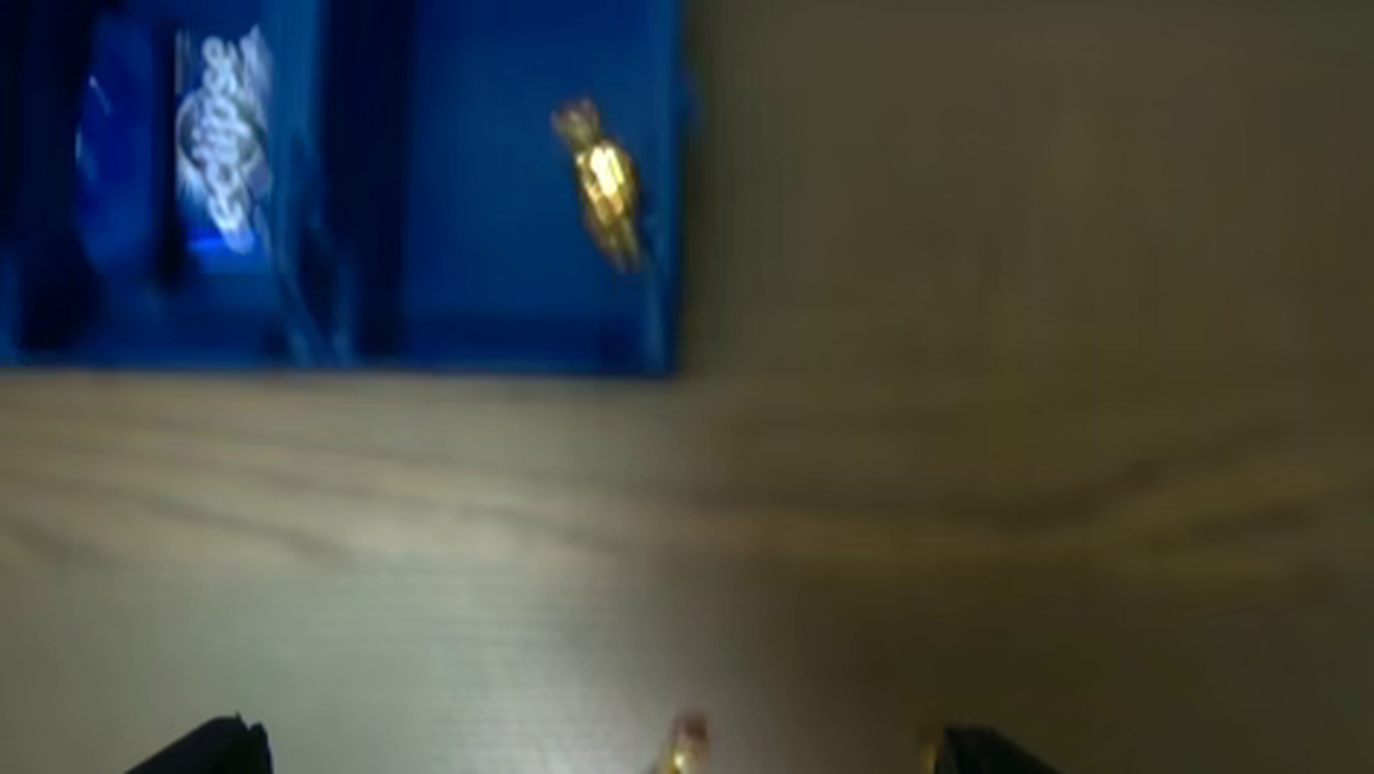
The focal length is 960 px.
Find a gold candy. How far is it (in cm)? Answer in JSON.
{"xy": [601, 161], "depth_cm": 30.3}
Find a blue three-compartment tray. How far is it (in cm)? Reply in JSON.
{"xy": [452, 16], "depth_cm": 32.3}
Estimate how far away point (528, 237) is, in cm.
31.5
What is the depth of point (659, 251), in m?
0.267
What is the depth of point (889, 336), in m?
0.312
